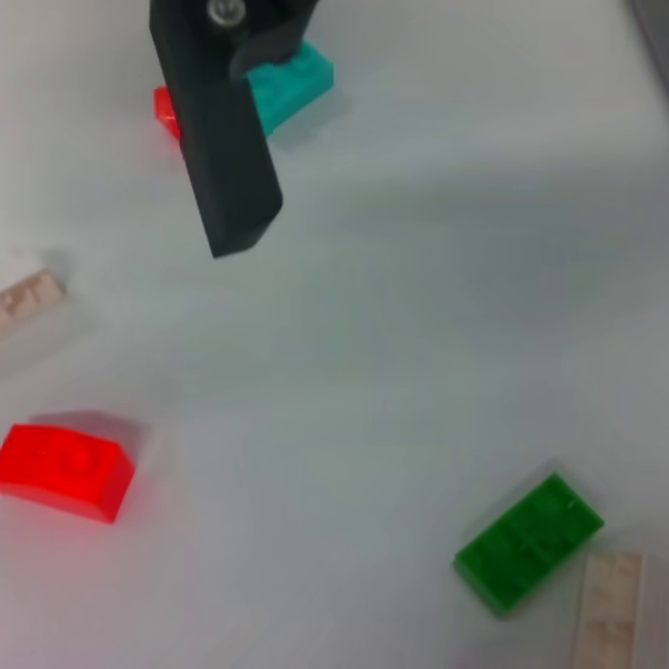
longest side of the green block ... 3.3 centimetres
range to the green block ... 19.6 centimetres
